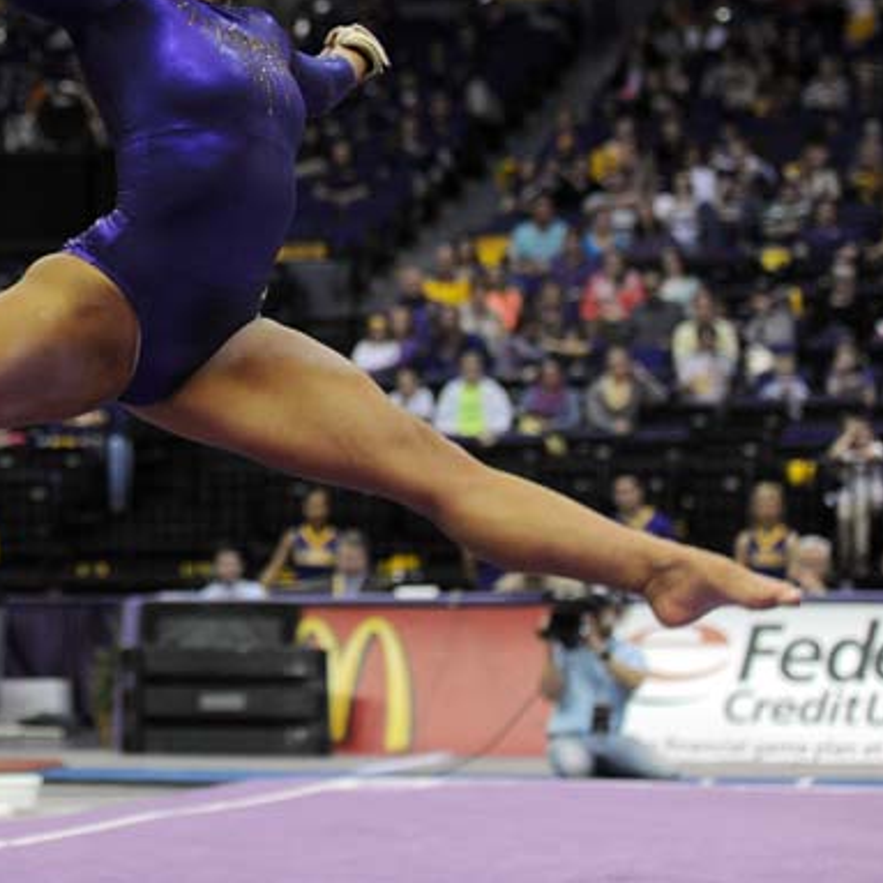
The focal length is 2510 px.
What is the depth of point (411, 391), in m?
15.078
